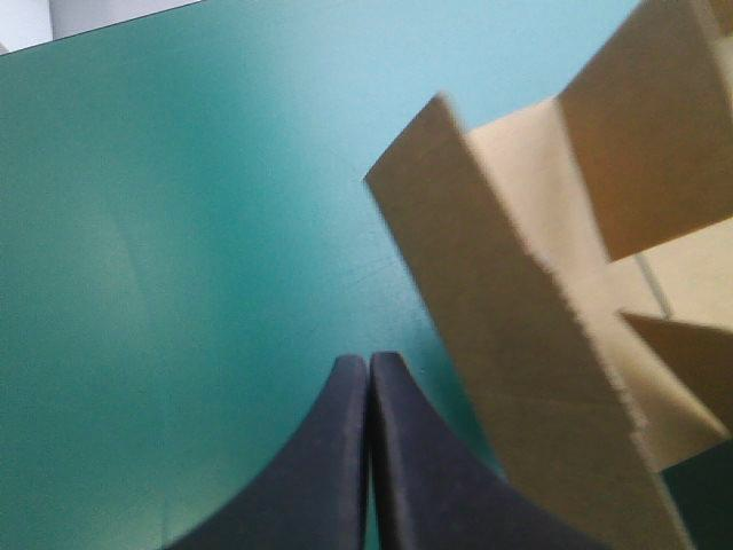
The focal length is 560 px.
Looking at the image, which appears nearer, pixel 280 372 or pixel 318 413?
pixel 318 413

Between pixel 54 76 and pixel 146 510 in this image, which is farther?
pixel 54 76

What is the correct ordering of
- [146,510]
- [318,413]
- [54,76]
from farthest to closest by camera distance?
1. [54,76]
2. [146,510]
3. [318,413]

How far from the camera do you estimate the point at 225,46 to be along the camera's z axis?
564 millimetres

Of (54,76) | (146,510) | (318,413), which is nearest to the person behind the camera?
(318,413)

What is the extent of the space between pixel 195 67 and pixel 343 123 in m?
0.164

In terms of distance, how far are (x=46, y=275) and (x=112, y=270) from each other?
0.059 metres

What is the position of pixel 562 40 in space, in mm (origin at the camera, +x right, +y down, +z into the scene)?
(184, -190, 524)

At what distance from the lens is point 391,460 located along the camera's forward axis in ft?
0.259

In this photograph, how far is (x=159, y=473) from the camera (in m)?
0.425

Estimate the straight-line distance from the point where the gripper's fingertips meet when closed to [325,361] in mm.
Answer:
329

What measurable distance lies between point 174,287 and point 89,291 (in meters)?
0.073

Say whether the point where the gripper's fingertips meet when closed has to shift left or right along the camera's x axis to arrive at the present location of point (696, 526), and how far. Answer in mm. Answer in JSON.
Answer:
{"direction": "right", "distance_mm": 217}

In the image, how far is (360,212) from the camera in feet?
1.591

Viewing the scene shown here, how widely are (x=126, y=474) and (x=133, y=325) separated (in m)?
0.114

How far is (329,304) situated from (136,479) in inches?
7.57

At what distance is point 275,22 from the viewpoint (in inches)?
22.39

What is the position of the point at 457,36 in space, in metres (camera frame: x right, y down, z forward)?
(0.090, -0.200, 0.539)

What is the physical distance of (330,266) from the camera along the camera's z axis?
470 mm

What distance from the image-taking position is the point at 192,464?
42.5 centimetres

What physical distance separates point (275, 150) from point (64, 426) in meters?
0.283

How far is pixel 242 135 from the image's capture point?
525 millimetres

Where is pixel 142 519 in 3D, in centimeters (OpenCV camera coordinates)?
(-15.9, 19.8, 41.5)

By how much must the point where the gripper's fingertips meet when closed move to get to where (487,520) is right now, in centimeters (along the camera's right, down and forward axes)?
(1.2, -0.2, -5.8)

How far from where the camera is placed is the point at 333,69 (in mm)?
541

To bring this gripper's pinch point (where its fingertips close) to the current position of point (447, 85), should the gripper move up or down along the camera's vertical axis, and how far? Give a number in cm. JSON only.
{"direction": "up", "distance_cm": 18.0}

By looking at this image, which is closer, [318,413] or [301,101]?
[318,413]
